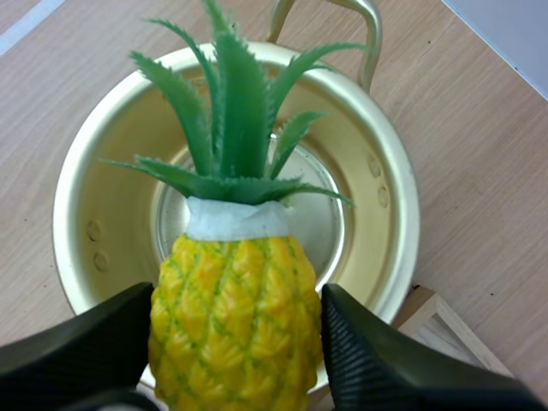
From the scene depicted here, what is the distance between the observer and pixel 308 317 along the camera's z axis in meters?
0.100

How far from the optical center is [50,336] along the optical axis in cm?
7.7

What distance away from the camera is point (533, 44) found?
0.219 metres

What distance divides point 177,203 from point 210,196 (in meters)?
0.126

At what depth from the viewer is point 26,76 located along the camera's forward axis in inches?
9.16

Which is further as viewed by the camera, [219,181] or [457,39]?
[457,39]

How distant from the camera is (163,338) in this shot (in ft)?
0.298

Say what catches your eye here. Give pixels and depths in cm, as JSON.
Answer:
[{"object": "pineapple", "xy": [235, 317], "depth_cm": 8.5}]

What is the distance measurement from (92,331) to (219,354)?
32 millimetres

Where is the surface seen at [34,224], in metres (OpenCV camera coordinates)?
(-0.164, 0.011, 0.223)

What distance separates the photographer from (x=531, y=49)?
21.7cm

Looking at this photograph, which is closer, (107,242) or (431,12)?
(107,242)

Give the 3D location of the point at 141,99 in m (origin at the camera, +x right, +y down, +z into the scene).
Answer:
(-0.063, -0.051, 0.155)

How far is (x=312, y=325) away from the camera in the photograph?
0.334 feet

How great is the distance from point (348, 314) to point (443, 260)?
0.151 metres

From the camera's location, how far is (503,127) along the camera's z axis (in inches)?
8.63

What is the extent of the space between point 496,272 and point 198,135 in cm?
21.0
